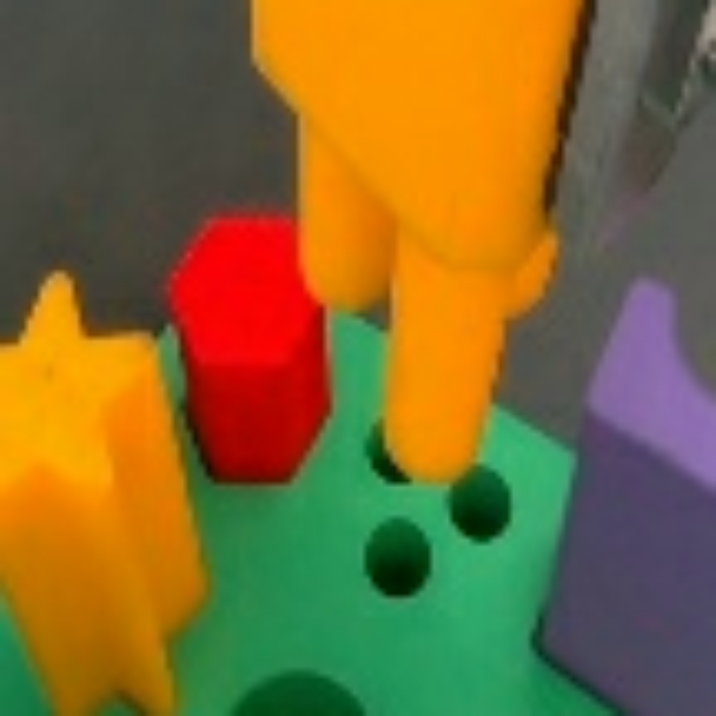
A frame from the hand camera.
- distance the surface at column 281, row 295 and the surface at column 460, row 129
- About 207 millimeters, straight-line.
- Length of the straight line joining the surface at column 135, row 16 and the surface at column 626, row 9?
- Roughly 336 millimeters in a straight line.
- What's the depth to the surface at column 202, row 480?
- Depth: 364 millimeters.
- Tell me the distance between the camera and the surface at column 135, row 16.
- Maybe 417 millimeters.
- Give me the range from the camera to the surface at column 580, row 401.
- Somewhere near 435 millimeters.
